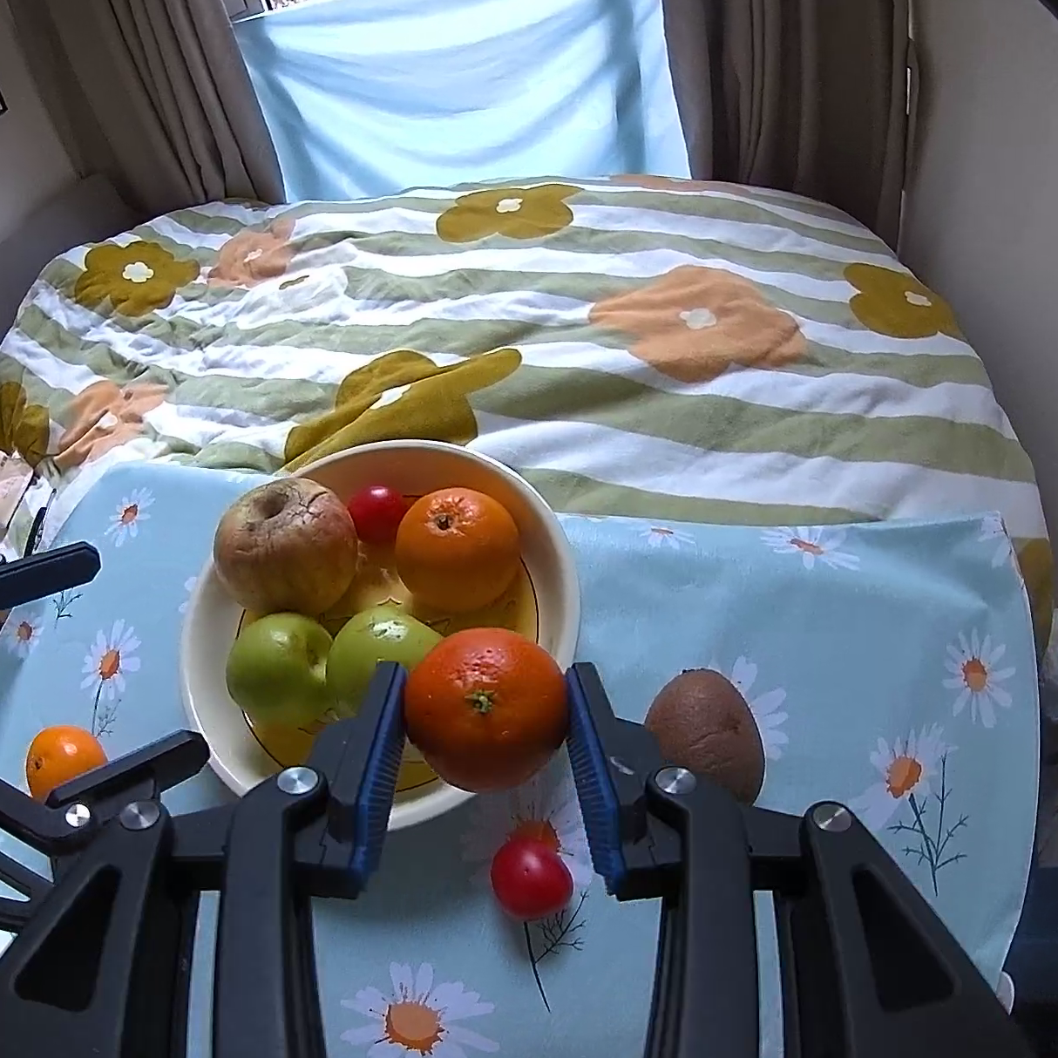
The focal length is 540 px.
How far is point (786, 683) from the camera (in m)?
0.21
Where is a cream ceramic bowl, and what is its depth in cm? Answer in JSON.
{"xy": [414, 466], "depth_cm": 28.6}
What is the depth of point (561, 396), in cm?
56.7
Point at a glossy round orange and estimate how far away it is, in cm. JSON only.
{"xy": [486, 698], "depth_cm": 10.1}
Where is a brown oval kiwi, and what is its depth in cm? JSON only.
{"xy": [704, 726], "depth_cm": 18.1}
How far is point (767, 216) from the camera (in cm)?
74.6
